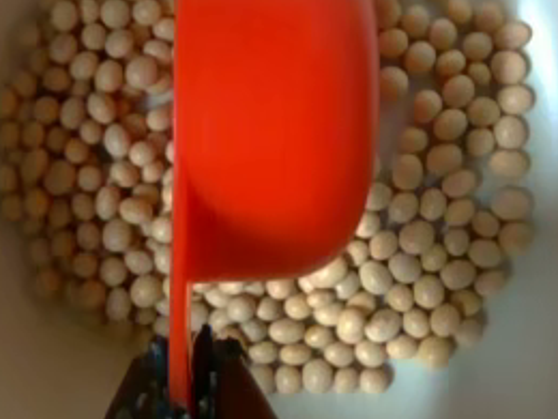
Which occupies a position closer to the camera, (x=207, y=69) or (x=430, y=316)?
(x=207, y=69)

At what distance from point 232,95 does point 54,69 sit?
2.92 inches

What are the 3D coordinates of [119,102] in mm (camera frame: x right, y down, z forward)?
(-36, -24, 151)

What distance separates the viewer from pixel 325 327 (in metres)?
0.162

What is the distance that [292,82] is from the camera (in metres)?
0.091

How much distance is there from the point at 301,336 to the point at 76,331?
5.1 cm

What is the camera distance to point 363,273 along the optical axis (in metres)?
0.161

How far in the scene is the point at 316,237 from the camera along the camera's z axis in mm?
97

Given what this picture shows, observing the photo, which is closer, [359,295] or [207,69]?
[207,69]

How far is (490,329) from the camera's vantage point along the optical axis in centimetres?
16.3

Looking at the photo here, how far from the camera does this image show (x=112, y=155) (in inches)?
6.00

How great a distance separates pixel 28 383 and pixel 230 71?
8.4cm

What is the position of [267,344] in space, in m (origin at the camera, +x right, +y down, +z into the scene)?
(-0.003, 0.030, 0.163)

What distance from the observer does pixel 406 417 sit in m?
0.159

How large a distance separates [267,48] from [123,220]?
0.077 metres

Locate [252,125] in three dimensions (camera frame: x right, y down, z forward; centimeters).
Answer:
(-0.4, -1.1, 9.0)

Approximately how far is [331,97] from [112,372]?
93mm

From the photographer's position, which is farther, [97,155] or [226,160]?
[97,155]

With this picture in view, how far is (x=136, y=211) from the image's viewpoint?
15.4 cm

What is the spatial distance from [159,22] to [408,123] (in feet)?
0.194

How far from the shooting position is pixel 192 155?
0.089m
